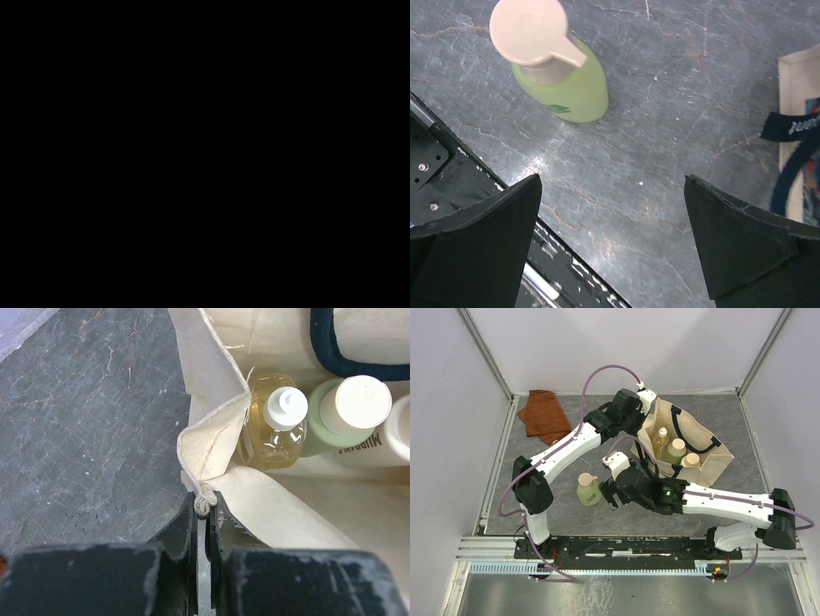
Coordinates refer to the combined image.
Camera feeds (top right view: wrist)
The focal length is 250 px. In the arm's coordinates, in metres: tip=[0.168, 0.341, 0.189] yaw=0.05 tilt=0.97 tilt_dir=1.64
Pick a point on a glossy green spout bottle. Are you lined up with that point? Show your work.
Glossy green spout bottle: at (572, 86)
Where the gripper would land if lowered vertically: (616, 178)
Error right in the picture ≈ -0.033 m
Error up in the picture ≈ 0.076 m
Picture right, in the arm's axes = (cos(yaw), sin(yaw)) = (cos(0.05), sin(0.05)) = (0.999, 0.050)
Picture up, in the arm's axes = (-sin(yaw), cos(yaw)) = (-0.050, 0.999)
Move = error right × picture right + error up × picture up = -0.033 × (0.999, 0.050) + 0.076 × (-0.050, 0.999) = (-0.037, 0.074) m
Target = tip + move = (0.168, 0.341) + (-0.037, 0.074) = (0.131, 0.415) m
Length of the move = √((-0.037)² + 0.074²) = 0.083 m
Lined up (within 0.02 m)? 0.083 ≥ 0.02, so no
